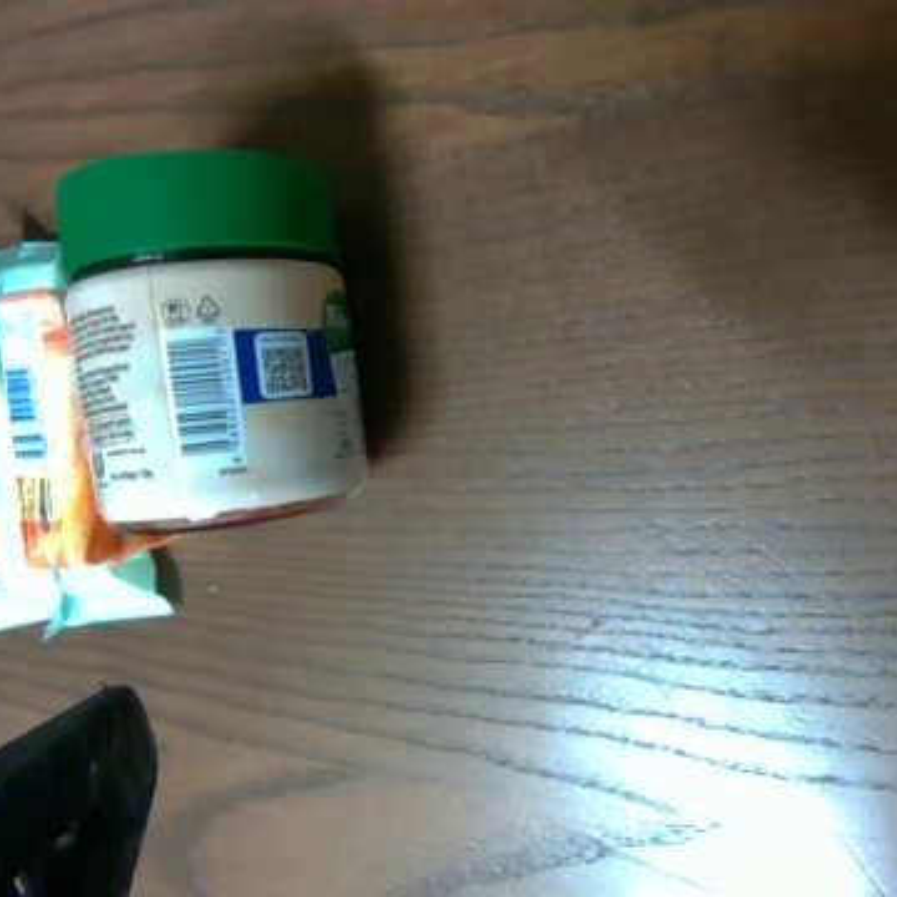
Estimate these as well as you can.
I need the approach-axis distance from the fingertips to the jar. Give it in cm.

10.4 centimeters

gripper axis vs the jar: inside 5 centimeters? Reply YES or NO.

NO

